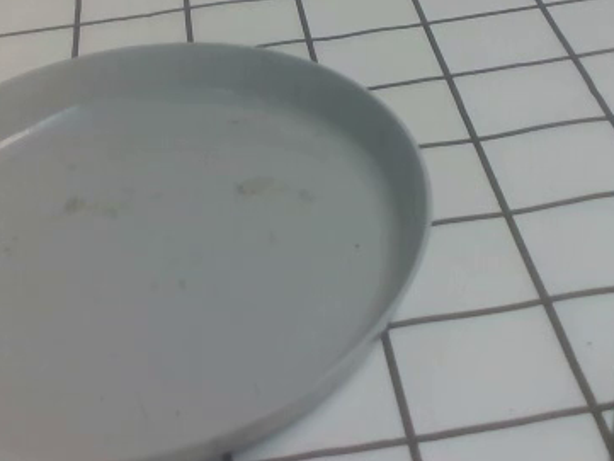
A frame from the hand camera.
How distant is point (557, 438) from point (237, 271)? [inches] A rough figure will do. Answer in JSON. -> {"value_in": 4}
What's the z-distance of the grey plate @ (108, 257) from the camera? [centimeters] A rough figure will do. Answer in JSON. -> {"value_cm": 34}
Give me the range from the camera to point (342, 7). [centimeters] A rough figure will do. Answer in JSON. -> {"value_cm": 45}
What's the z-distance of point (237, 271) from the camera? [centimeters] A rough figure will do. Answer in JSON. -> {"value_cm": 33}
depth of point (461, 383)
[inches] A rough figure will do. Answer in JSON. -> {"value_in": 11}
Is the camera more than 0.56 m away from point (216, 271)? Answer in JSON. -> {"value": false}
